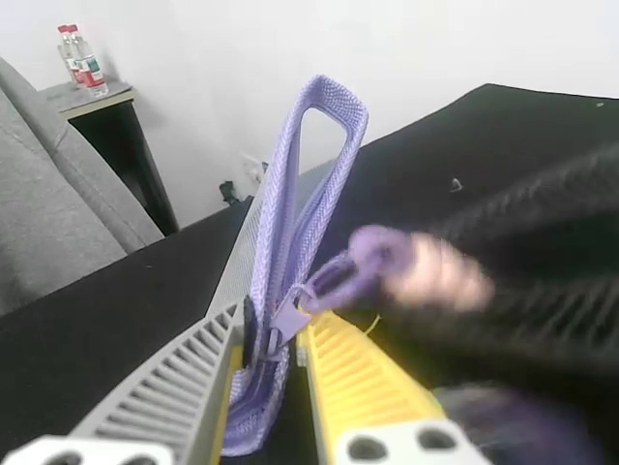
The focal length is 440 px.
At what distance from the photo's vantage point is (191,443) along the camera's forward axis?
0.079 meters

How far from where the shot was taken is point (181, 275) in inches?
16.99

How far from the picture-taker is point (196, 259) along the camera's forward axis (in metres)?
0.453

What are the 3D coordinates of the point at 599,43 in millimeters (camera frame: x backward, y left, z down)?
(-541, -372, -226)

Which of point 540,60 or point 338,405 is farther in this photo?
point 540,60

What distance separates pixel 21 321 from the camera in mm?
421

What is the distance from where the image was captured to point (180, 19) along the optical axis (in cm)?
131.1

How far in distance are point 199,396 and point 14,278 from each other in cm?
56.0

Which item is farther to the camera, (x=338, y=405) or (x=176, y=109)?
(x=176, y=109)

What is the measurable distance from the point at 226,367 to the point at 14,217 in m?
0.535

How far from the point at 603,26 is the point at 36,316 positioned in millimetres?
710

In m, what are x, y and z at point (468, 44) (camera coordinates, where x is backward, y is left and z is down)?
(-0.675, -0.260, -0.278)

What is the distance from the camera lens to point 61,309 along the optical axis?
42.4 cm

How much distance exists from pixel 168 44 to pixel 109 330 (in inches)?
48.95

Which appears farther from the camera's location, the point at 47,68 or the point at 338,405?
the point at 47,68

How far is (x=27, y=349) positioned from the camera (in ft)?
1.255

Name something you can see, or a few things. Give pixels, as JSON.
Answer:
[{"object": "charm", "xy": [395, 246]}]

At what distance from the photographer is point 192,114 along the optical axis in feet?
5.029
